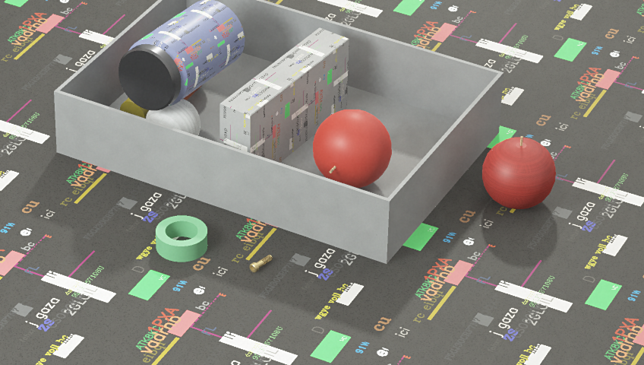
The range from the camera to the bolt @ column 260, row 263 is 2.5m.
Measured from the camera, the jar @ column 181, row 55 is 2.6m away.
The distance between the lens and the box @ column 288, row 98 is 2.6m.
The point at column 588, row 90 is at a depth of 2.8m.
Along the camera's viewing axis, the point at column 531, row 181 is 2.5m out.
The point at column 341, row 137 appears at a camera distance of 2.5m.
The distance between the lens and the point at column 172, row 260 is 2.5m.
